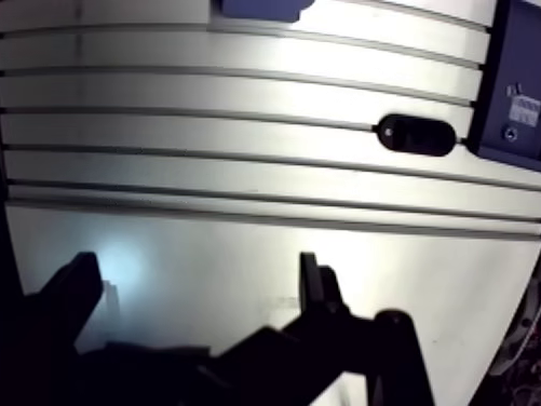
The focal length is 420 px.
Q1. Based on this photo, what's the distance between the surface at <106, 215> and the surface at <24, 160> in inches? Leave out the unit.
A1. 5.6

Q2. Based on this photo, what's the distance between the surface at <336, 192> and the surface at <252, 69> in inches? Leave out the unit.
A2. 7.2

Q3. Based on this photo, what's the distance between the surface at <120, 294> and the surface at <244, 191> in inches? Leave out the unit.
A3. 9.1

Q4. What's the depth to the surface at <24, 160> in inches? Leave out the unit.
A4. 18.9

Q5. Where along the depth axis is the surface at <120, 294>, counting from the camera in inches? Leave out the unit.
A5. 21.5

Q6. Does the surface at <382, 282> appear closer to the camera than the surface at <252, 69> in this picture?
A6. nope

